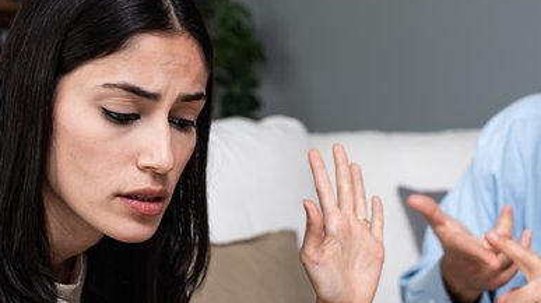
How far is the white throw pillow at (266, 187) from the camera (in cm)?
213.9
